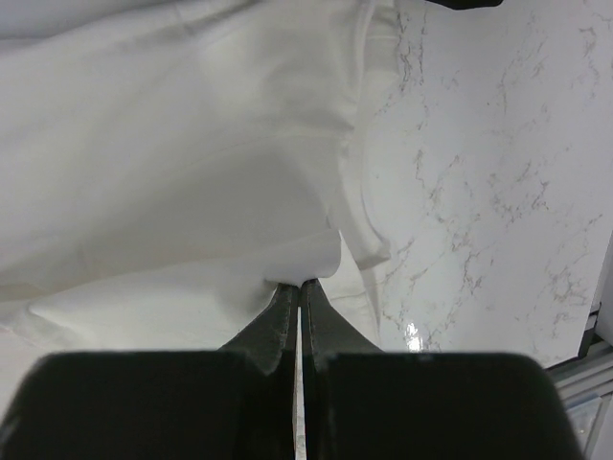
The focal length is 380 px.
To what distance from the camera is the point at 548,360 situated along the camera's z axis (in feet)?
1.412

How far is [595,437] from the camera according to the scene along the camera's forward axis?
0.548m

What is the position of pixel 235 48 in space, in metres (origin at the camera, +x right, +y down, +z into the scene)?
(-0.037, -0.098, 0.199)

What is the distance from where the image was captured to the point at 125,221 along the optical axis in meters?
0.223

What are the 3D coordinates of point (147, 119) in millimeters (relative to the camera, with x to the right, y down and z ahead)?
(-85, -60, 201)

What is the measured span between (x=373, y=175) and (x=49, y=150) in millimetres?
192

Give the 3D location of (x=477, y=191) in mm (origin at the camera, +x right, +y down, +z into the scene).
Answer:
(134, -31, 288)

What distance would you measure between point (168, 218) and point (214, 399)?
0.211 meters

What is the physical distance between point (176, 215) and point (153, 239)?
22mm

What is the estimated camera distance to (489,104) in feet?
0.841

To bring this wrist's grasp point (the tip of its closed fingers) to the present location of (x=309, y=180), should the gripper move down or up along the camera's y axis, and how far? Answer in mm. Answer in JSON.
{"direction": "up", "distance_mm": 53}

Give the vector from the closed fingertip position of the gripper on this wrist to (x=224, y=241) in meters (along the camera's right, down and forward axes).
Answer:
(-0.051, -0.014, 0.097)

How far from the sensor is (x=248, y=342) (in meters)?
0.083

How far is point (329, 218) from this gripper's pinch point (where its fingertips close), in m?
0.116

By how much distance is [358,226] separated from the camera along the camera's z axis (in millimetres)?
271

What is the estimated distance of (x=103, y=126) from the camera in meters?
0.197

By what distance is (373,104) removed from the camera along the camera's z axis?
0.234 metres

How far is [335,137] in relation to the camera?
9.24 inches

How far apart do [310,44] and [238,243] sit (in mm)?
129

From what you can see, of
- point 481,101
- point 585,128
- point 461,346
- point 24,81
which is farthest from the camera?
point 461,346

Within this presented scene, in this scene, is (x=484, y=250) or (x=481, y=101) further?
(x=484, y=250)

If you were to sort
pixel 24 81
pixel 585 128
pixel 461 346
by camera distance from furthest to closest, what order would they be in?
1. pixel 461 346
2. pixel 585 128
3. pixel 24 81

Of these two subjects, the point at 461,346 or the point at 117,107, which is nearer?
the point at 117,107

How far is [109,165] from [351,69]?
148 mm

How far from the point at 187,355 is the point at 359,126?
222 mm

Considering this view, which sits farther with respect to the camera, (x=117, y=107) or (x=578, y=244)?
(x=578, y=244)

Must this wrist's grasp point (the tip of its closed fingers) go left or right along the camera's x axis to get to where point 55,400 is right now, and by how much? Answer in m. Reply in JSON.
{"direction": "left", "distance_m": 0.020}
